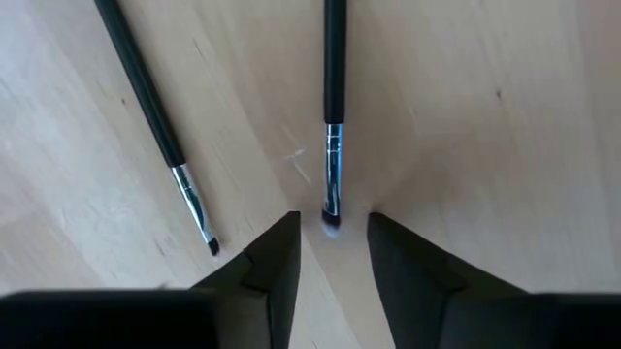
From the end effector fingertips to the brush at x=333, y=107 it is 44 millimetres.
